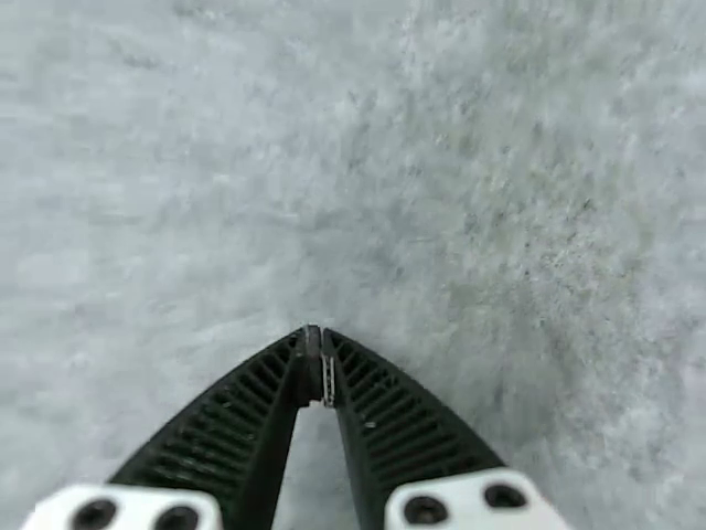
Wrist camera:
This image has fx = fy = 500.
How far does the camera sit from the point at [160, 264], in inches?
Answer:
5.2
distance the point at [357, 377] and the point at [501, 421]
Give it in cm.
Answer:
6.5
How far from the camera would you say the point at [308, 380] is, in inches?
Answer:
4.6
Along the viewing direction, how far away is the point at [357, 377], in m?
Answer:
0.109
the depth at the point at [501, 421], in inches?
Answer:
5.9
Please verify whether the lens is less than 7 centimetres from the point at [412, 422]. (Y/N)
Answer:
N.
